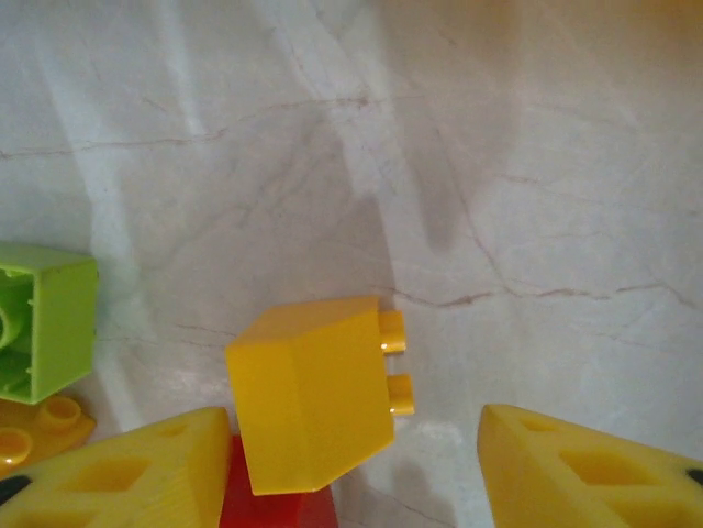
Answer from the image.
At what distance from the camera does pixel (133,72) appear? Use cm.
roughly 10.6 cm
How far away does pixel (379,238) sit from the point where this was shot? Use cm.
roughly 10.6 cm
Quick one: depth of pixel (177,282)? Use cm.
roughly 11.4 cm
